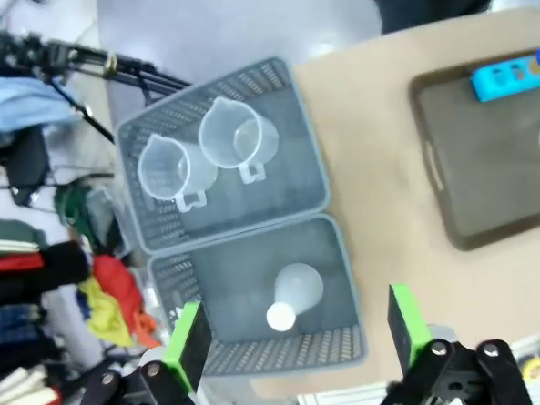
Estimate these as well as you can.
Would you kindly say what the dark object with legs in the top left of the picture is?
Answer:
It looks like a black tripod.
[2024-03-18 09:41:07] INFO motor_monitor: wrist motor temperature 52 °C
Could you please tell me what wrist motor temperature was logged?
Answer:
The logged wrist motor temperature was 52 °C.
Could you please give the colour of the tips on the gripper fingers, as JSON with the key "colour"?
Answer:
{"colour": "green"}
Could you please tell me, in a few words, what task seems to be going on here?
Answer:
Sorting containers into baskets
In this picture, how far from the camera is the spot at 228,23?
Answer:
150.3 centimeters
